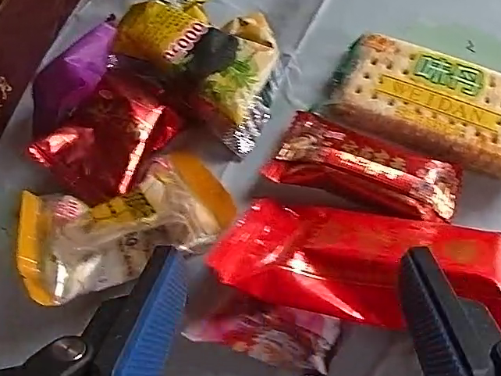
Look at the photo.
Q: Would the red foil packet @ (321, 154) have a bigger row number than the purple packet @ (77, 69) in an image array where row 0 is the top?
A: Yes.
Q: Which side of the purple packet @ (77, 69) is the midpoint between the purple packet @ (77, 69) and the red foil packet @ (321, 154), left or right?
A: Right.
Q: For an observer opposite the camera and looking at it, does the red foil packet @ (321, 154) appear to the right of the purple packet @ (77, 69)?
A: No.
